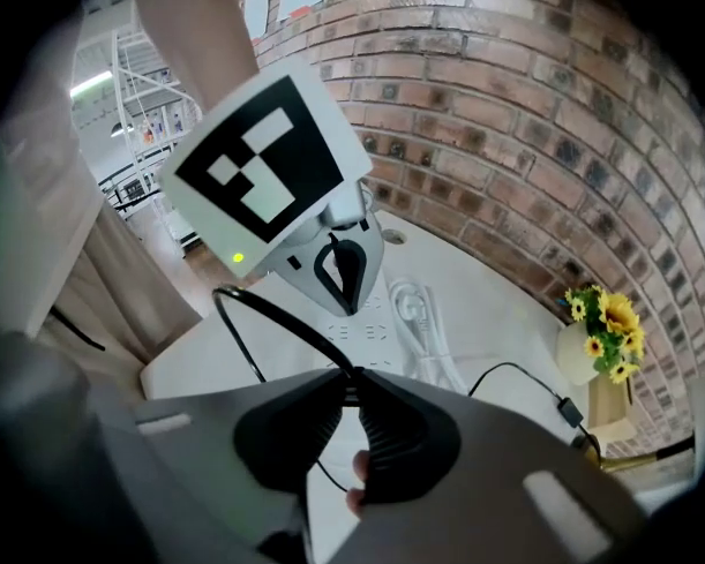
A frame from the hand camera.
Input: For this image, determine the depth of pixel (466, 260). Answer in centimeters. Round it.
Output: approximately 35 cm
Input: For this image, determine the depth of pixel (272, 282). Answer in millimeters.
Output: approximately 264 mm
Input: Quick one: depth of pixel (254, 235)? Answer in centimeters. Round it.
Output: approximately 8 cm
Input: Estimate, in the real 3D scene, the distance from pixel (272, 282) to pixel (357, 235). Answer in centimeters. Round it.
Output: approximately 18 cm
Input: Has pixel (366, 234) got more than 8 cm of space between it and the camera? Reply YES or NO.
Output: YES
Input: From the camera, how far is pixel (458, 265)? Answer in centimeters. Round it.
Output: approximately 33 cm
